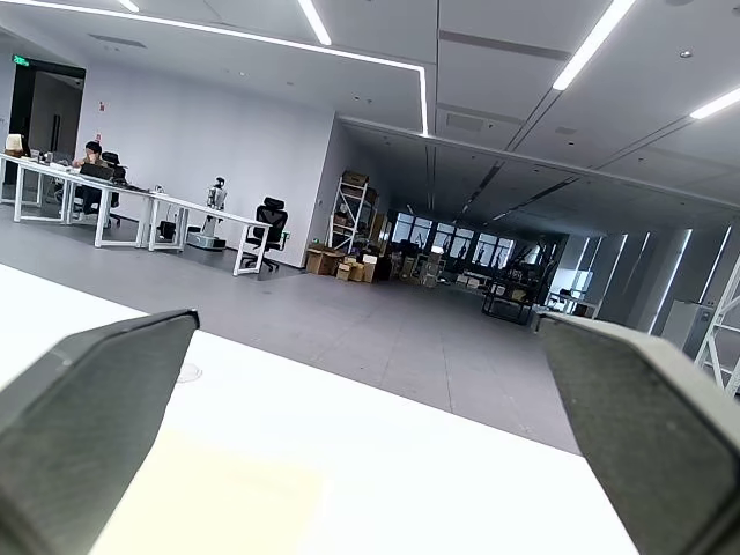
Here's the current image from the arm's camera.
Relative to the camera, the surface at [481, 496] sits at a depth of 0.328 metres.
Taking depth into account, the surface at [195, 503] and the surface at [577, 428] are 0.276 metres apart.
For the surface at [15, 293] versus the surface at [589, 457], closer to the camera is the surface at [589, 457].
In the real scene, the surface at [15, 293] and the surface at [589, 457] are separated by 0.706 metres, point to point.
